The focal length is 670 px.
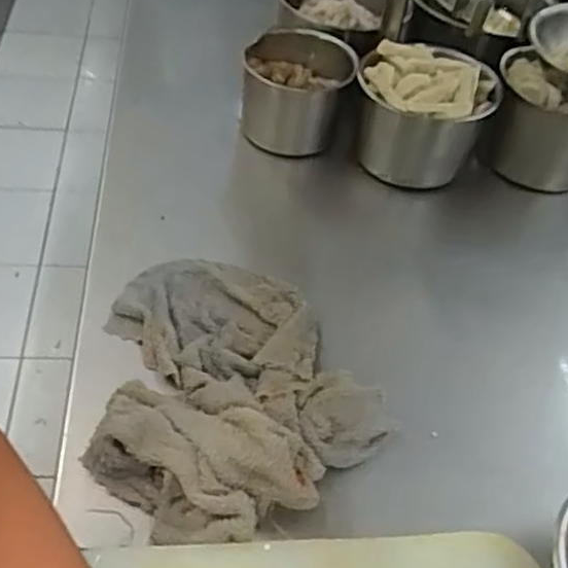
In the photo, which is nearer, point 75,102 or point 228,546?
point 228,546

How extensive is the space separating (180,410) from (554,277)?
433mm

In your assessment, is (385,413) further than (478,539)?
Yes

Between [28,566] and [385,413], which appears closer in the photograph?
[28,566]

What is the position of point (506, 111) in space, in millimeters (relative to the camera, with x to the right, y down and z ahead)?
(244, -189, 746)

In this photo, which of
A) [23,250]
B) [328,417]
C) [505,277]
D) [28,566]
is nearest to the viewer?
[28,566]

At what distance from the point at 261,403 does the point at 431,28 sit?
551 mm

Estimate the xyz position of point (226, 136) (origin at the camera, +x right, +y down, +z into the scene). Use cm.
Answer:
(-15.9, -40.7, 183.2)

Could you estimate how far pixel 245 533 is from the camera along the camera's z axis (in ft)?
1.504

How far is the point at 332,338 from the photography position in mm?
755

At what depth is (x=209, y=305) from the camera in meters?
0.624

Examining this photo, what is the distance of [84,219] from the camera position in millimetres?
1765

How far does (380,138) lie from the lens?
77.6 centimetres

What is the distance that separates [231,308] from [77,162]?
4.800 ft

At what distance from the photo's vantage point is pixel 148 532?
0.476m

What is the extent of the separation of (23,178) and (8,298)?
1.287ft

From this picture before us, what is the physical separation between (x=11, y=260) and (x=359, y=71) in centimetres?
122.5

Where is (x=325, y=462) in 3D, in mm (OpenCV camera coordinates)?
(32, 138, 516)

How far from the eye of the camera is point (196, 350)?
0.569 metres

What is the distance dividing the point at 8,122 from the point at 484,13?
5.217ft

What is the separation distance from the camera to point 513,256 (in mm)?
728

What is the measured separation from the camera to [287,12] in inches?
31.15

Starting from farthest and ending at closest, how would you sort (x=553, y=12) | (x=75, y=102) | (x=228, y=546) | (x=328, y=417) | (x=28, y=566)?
(x=75, y=102), (x=553, y=12), (x=328, y=417), (x=228, y=546), (x=28, y=566)
